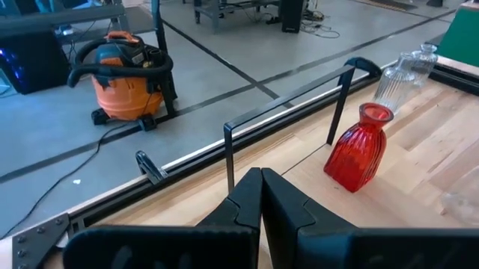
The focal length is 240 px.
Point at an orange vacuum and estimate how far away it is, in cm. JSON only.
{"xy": [132, 66], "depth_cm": 158.5}
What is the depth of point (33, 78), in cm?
217.6
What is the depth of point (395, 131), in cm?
49.3
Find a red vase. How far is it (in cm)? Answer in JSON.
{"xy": [352, 165], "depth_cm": 31.2}
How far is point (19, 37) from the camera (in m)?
1.97
